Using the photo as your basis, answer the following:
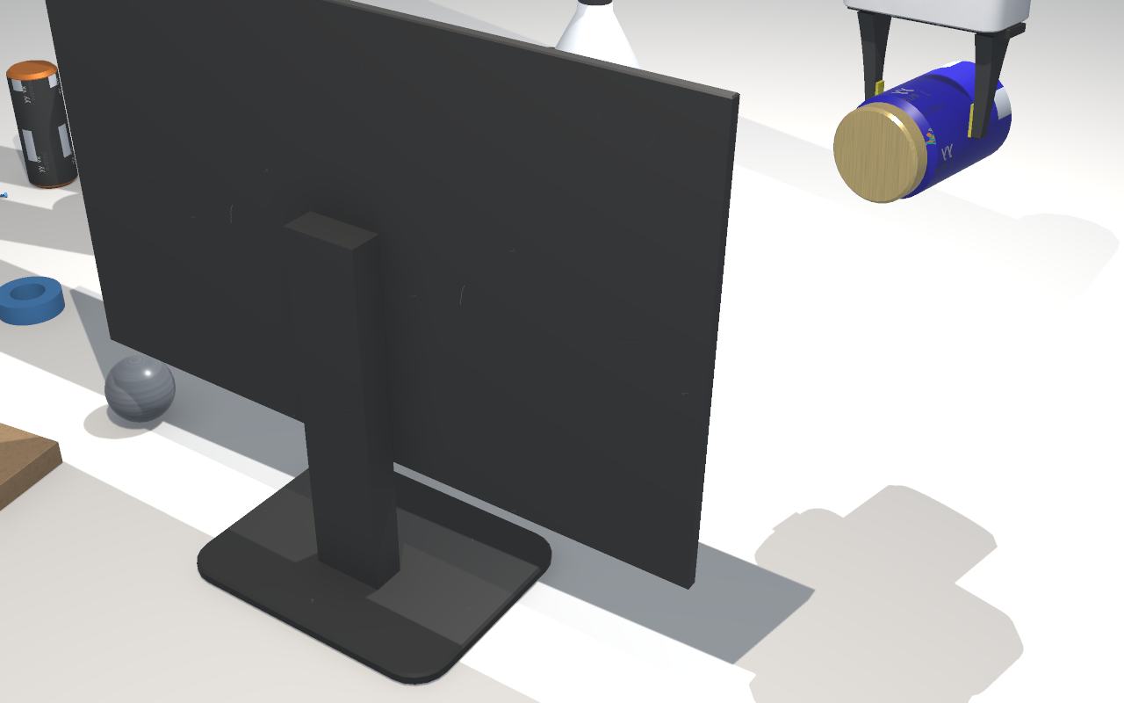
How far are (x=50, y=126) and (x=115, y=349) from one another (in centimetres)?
37.6

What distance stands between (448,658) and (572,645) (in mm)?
86

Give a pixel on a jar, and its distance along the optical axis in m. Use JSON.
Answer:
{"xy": [917, 134], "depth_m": 0.845}

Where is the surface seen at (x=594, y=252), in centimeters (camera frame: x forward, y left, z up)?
(72.6, -1.7, 5.4)

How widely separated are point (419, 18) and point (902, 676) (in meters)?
0.53

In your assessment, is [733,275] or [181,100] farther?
[733,275]

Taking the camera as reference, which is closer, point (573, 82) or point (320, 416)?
point (573, 82)

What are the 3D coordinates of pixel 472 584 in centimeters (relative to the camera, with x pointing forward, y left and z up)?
(94.4, 6.3, -16.5)

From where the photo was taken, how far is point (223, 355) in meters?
0.96

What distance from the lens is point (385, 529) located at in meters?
0.92

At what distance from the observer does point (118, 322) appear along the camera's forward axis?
101.6cm

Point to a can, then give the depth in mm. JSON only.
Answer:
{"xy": [42, 123], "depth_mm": 1452}

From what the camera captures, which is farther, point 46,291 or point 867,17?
point 46,291

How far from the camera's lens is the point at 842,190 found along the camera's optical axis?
152.8cm

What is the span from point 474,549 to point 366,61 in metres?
0.38

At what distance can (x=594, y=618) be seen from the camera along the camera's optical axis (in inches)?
36.68

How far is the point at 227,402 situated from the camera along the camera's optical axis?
1.15 m

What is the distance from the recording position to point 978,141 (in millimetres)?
886

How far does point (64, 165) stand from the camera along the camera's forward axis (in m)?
1.49
